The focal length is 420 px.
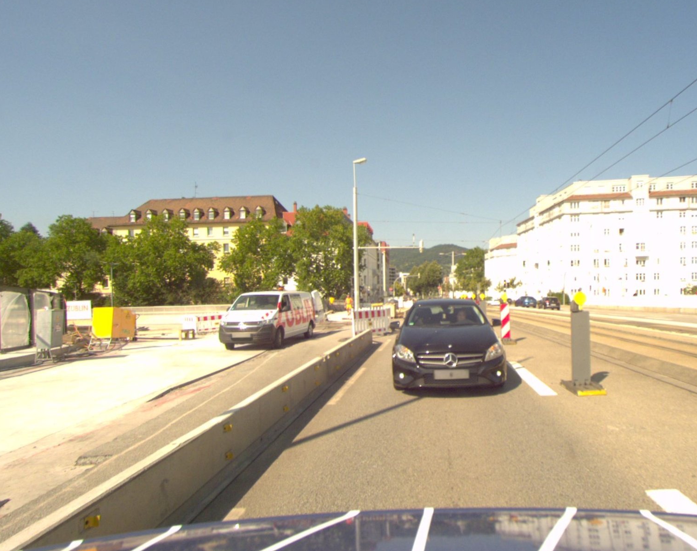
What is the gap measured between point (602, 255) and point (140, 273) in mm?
78287

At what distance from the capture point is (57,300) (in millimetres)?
18733

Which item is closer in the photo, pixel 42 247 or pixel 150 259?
pixel 150 259

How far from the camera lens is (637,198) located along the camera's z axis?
6940 centimetres

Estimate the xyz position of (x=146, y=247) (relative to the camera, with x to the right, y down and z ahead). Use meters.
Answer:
(-29.71, -4.03, 72.67)

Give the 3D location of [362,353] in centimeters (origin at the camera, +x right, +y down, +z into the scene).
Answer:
(48, 204, 1092)

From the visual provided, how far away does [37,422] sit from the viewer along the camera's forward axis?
719 centimetres

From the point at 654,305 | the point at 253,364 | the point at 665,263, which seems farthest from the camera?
the point at 665,263

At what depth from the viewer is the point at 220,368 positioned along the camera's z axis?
11.9m

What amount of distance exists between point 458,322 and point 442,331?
601 mm

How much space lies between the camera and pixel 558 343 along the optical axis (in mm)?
11530

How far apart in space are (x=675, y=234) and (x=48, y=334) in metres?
86.4

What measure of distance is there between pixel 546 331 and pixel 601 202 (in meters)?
72.6

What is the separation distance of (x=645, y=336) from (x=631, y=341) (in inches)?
56.6

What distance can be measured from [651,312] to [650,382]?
111 feet

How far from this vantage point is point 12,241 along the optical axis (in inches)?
3225

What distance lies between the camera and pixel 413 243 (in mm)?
32202

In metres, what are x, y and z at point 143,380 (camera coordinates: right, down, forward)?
(-4.41, 2.38, 10.42)

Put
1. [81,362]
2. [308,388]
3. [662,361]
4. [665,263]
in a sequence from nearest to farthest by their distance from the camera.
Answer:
[308,388]
[662,361]
[81,362]
[665,263]

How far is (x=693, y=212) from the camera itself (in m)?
65.7

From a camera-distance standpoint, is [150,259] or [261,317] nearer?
[261,317]

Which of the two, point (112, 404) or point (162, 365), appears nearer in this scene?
point (112, 404)

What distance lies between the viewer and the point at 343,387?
779 cm
